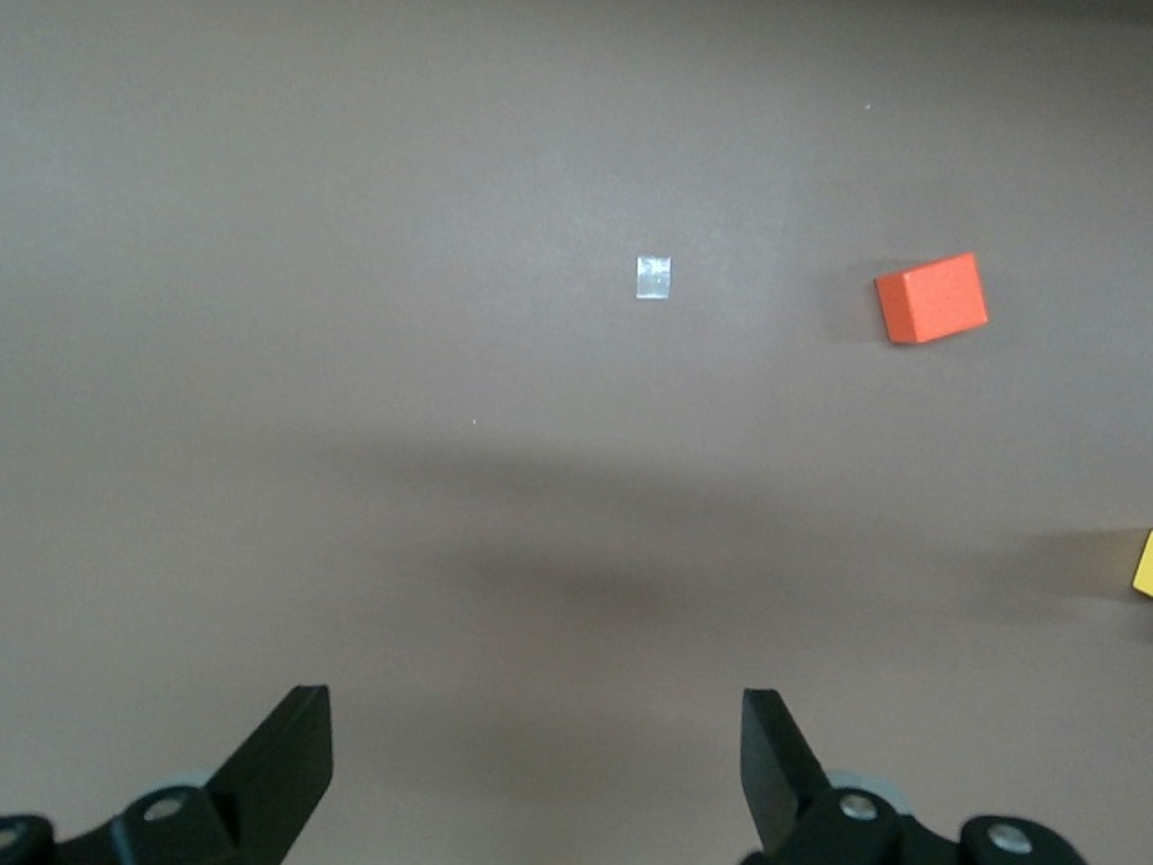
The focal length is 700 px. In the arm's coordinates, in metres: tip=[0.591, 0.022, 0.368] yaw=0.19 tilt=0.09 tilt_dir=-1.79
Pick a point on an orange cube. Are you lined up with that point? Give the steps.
Orange cube: pixel (930, 301)
Spot straight below the gripper: (586, 438)
Gap right in the image ~ 0.236 m
Gap up in the image ~ 0.097 m
Image right, in the arm's axes = (cos(yaw), sin(yaw)) = (cos(0.19), sin(0.19)) = (0.982, 0.189)
Image up, in the arm's axes = (-sin(yaw), cos(yaw)) = (-0.189, 0.982)
Move = gap right * image right + gap up * image up = 0.236 * (0.982, 0.189) + 0.097 * (-0.189, 0.982) = (0.213, 0.140) m
Goal = tip + move = (0.591, 0.022) + (0.213, 0.140) = (0.804, 0.162) m
Length of the move = sqrt(0.213**2 + 0.140**2) = 0.255 m
Lined up (within 0.02 m)? 0.255 >= 0.02, so no
